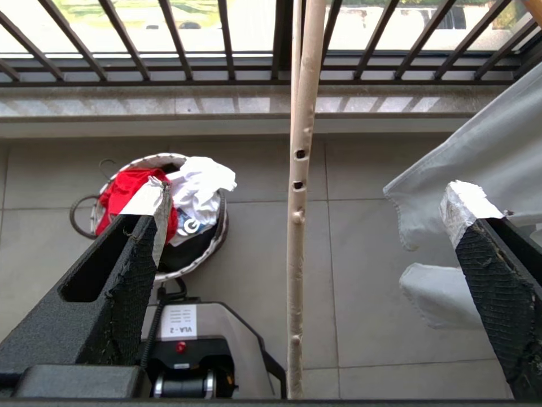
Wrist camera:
**Question:** I want to know how far the grey tiled floor at (0,187) is from the camera.
**Answer:** 1.35 metres

**Question:** Determine whether the point at (420,175) is positioned farther from the camera than the point at (528,207).
**Answer:** Yep

**Question:** At what distance from the camera does the point at (227,264) appear?
**Answer:** 1.32 metres

**Question:** Depth check: which is nearer the camera, the point at (486,74) or the point at (339,180)?
**Answer:** The point at (486,74)

**Question:** distance camera the point at (342,335)
**Answer:** 1.30 metres

